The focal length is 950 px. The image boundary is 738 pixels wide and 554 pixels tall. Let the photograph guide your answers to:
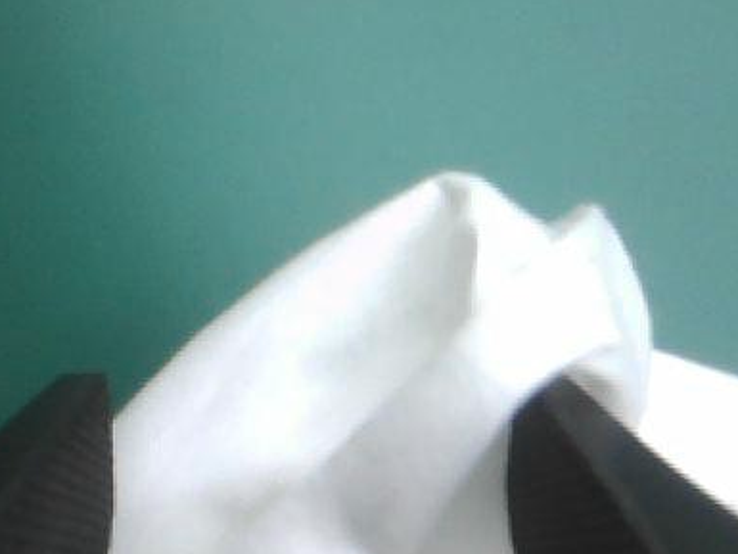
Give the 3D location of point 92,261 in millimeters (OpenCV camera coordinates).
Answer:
(-54, -3, 182)

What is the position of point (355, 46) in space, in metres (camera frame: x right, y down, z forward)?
(-0.003, -0.047, 0.191)

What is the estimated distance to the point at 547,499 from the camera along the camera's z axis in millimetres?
108

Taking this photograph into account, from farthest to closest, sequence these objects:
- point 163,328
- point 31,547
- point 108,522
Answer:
point 163,328 → point 108,522 → point 31,547

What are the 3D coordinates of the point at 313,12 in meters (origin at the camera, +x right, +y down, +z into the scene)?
(-0.011, -0.055, 0.192)

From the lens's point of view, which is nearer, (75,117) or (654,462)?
(654,462)

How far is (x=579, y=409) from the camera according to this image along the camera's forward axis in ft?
0.353

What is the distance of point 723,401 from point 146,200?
11.6 centimetres

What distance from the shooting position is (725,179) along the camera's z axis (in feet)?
0.636

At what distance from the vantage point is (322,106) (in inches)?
7.45

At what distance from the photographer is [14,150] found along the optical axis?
0.183 meters

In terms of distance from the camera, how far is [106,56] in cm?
18.7

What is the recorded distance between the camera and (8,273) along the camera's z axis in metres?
0.181

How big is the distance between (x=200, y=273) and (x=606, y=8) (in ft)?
0.327

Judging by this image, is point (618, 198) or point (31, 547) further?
point (618, 198)

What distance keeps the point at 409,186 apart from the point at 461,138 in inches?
0.58

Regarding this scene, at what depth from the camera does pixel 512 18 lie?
19.5 centimetres

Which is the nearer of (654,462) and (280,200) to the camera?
(654,462)

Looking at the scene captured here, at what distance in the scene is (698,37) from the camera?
19.7 cm

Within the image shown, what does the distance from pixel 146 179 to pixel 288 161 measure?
28mm

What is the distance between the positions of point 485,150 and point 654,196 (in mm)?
34

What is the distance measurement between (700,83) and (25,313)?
0.142 meters

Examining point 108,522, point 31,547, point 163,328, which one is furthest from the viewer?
point 163,328
